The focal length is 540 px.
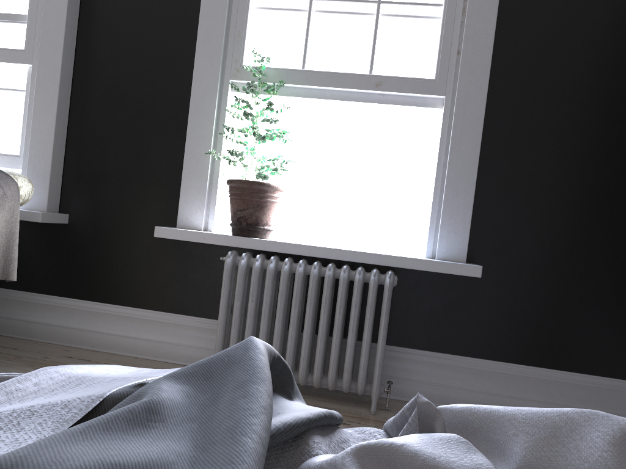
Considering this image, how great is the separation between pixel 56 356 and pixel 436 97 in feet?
9.55

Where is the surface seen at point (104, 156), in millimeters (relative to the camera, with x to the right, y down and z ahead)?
(-1440, -614, 3748)

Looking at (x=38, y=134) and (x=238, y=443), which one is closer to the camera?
(x=238, y=443)

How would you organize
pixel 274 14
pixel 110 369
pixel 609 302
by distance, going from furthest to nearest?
pixel 274 14 > pixel 609 302 > pixel 110 369

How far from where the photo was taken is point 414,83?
10.9ft

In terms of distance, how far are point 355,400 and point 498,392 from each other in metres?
0.89

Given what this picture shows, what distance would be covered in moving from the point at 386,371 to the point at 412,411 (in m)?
2.66

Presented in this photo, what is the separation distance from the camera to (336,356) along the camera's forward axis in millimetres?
3134

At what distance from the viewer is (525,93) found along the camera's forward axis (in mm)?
3313

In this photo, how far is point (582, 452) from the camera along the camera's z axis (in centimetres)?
68

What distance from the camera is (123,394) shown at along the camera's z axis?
31.8 inches

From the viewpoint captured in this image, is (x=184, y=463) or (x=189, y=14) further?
(x=189, y=14)

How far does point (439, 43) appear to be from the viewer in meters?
3.29

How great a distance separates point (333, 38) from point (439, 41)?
651 millimetres

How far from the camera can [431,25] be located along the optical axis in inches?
130

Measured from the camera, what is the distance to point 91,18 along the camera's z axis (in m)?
3.75

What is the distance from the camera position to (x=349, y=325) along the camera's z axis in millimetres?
3121

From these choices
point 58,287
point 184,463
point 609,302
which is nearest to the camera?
point 184,463

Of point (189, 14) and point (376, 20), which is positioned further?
point (189, 14)

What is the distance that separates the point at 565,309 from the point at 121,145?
10.1ft

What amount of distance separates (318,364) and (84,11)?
9.47 feet

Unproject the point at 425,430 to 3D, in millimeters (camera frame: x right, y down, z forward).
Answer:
(170, 279, 815)

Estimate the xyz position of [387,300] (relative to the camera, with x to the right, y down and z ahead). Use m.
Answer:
(0.42, 0.31, 3.07)
